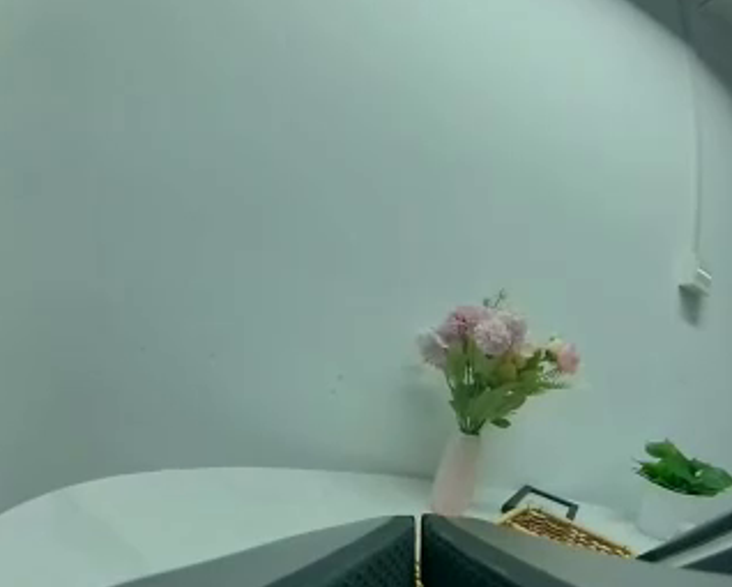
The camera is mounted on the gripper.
Determine whether pixel <261, 153> is positioned at a distance of less than 140 cm from the camera. Yes or no?
yes
What's the z-distance of pixel <694, 139> from the camera in cm?
75.0 cm
Tell me the distance between the camera and pixel <337, 157>. Report lengths in cm.
62.0 cm
